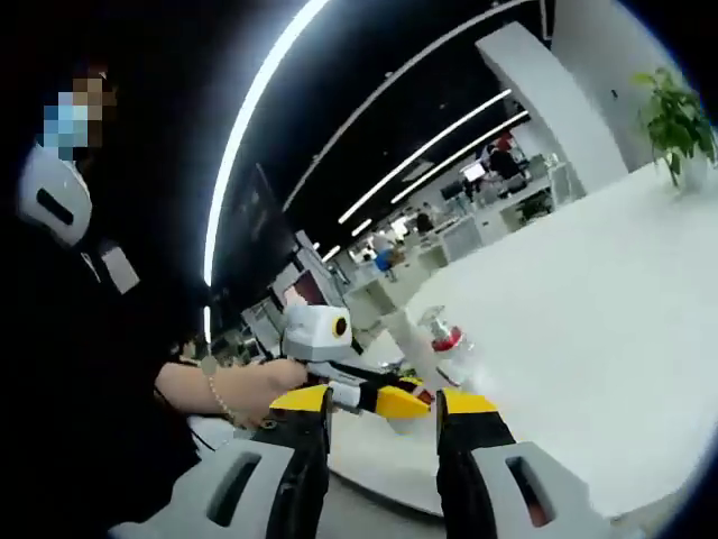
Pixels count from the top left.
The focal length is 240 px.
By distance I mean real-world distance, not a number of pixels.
(1) Calculate the distance from the spot at [204, 245] to the spot at [298, 82].
Solution: 2.64m
(2) What depth does the camera see the spot at [430, 213] at?
Solution: 5.15m
(3) Would you say the spot at [388, 469] sits under 0.2m away from the camera? (Y/N)
Solution: N
(4) how far is the spot at [388, 469] from the spot at [395, 319] in real life
Solution: 0.24m
(5) For this image, is the camera closer to the spot at [204, 245] or not, when compared with the spot at [251, 107]? (Y/N)
Solution: N
(6) How far does the camera sit from the spot at [395, 319]?
Solution: 0.33m
(7) What is the distance between the camera and the spot at [310, 286]?
Solution: 0.93m
(8) Work out how far the spot at [298, 82] is from the camera's viewpoint.
Solution: 1.69m
